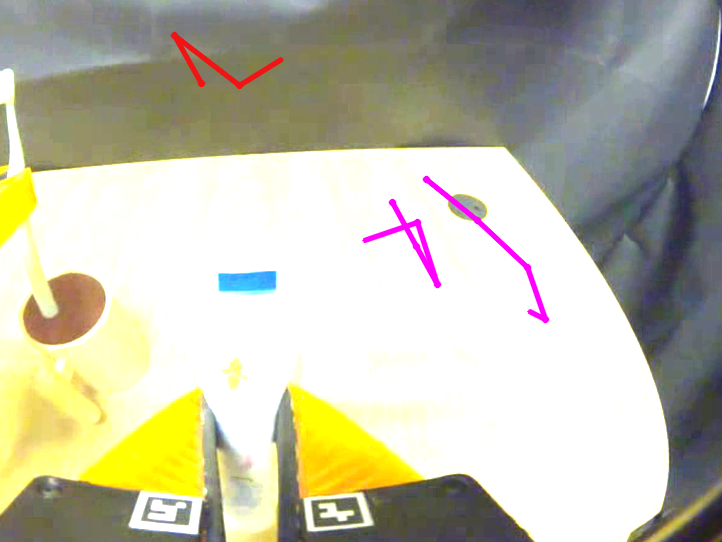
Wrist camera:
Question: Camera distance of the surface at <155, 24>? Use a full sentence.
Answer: The distance from the camera to the surface at <155, 24> is 32.5 centimetres.

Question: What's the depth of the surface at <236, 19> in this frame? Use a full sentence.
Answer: The surface at <236, 19> has a depth from the camera of 34.4 centimetres.

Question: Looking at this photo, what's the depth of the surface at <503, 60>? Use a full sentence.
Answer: The camera is separated from the surface at <503, 60> by 44.2 centimetres.

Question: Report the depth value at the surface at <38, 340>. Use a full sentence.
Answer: The surface at <38, 340> has a depth from the camera of 20.7 centimetres.

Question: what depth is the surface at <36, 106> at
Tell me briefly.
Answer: The depth of the surface at <36, 106> is 35.9 centimetres.

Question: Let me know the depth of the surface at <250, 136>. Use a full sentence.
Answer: The picture puts the surface at <250, 136> at a depth of 49.5 centimetres.

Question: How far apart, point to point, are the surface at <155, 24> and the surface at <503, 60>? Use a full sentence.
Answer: The Euclidean distance from the surface at <155, 24> to the surface at <503, 60> measures 44.9 centimetres.

